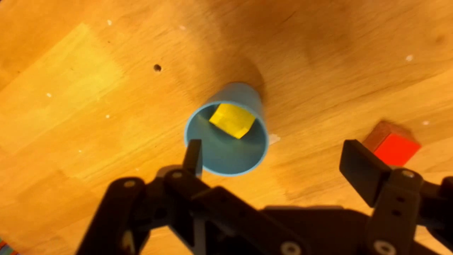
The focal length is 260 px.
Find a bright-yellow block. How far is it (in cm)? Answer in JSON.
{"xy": [233, 120], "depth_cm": 25.2}
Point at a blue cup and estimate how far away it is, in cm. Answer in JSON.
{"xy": [230, 157], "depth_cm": 24.6}
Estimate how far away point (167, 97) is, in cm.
31.5
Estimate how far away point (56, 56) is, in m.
0.32
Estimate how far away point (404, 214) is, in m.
0.08
